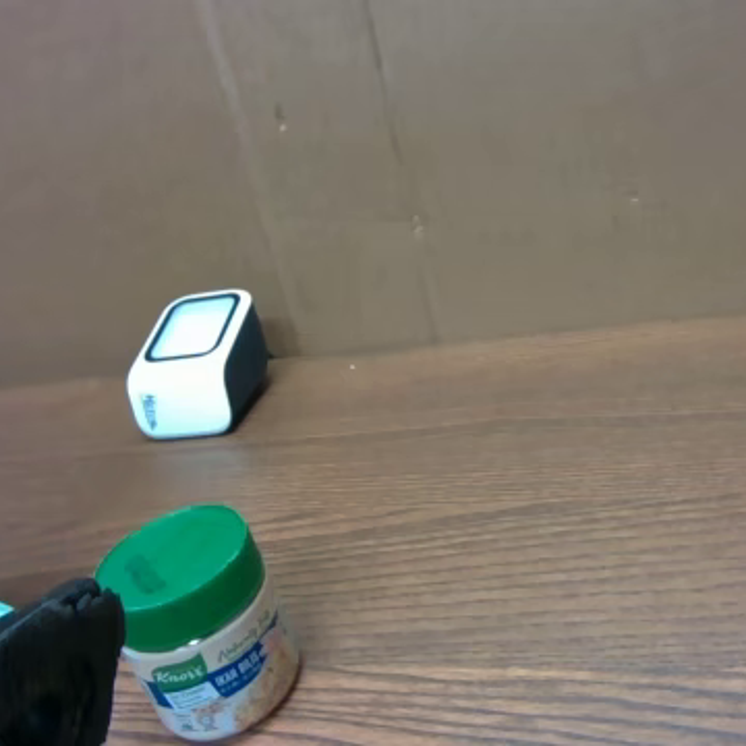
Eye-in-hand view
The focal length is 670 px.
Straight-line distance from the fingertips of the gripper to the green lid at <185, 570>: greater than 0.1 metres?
Yes
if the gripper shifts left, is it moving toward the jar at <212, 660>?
Yes
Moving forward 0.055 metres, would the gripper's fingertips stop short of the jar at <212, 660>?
Yes
